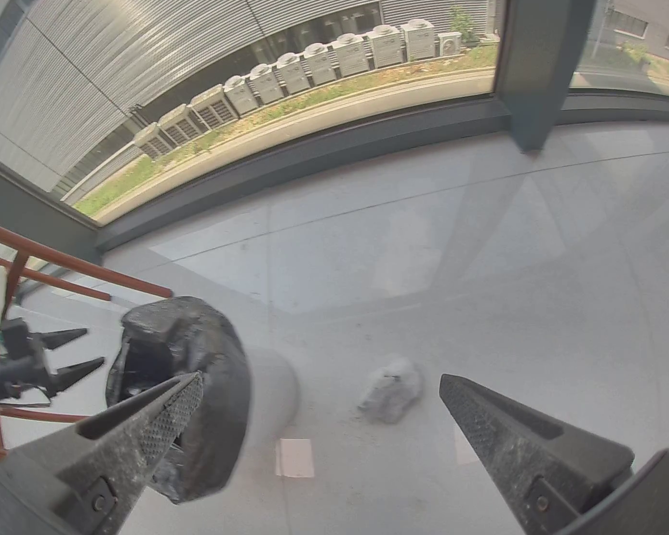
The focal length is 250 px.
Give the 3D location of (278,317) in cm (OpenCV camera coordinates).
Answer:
(-11.5, 10.4, 50.7)

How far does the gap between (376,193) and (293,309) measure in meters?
0.32

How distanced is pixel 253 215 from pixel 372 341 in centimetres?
42.3

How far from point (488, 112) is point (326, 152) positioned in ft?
1.36

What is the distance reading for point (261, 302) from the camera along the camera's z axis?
1.733ft

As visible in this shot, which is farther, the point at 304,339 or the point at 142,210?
the point at 142,210

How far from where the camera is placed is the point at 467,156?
52.6cm

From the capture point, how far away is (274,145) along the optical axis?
60.9 cm

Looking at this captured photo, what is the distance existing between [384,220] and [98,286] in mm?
1049

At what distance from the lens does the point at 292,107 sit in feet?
1.69

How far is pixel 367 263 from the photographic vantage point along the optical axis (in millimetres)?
501

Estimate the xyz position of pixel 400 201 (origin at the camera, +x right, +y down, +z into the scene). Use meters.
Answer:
(0.146, -0.144, 0.530)

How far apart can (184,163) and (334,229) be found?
47.7 centimetres

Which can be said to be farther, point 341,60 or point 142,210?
point 142,210

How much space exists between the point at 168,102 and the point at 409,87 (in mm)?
560

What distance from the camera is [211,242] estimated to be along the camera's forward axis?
0.63m

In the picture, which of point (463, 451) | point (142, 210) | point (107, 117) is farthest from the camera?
point (142, 210)

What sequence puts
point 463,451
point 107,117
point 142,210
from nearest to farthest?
point 463,451
point 107,117
point 142,210

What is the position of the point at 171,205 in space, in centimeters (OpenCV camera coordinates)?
(-49.5, -18.8, 65.9)

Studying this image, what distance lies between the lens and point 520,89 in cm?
40.6

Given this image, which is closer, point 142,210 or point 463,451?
point 463,451

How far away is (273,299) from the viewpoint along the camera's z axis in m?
0.53

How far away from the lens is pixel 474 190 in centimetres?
49.5
